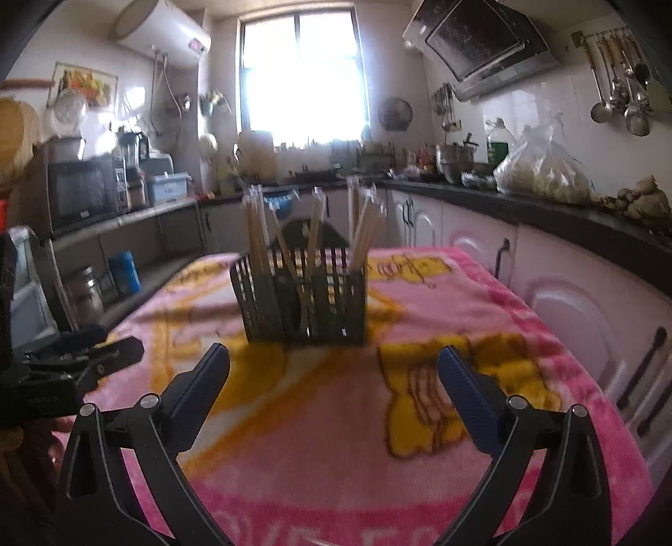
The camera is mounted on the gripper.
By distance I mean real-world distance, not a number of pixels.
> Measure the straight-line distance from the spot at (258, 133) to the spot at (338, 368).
Around 84.8 in.
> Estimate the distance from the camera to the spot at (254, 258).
It's 14.5 in away.
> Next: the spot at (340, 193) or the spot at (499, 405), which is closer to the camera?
The spot at (499, 405) is closest.
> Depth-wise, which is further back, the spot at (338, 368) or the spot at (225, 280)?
The spot at (225, 280), I'd say.
